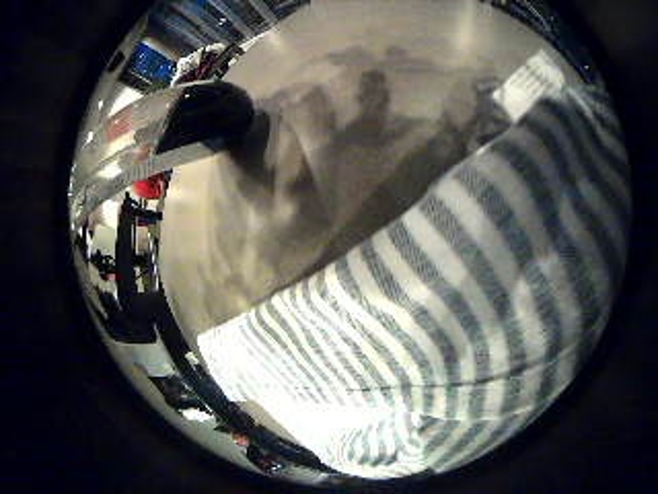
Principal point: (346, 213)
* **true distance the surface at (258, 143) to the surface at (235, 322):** 129 mm
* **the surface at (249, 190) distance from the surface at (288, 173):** 36 mm
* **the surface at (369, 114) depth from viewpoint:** 75 mm
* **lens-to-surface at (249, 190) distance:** 93 mm
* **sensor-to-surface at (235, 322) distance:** 72 mm
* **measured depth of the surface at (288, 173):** 84 mm
